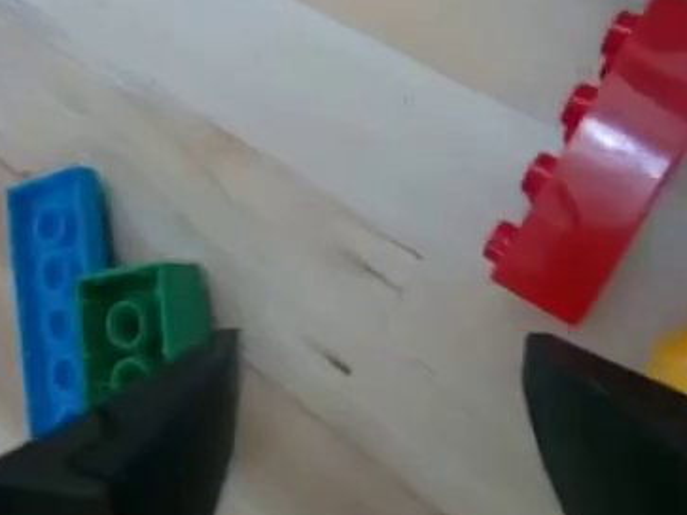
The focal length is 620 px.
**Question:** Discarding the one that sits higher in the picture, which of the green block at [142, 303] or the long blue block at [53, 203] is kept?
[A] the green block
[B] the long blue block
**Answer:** [A]

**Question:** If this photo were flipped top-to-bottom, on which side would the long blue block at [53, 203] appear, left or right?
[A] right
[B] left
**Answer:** [B]

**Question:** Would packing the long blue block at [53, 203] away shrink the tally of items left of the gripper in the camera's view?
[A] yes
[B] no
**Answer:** [A]

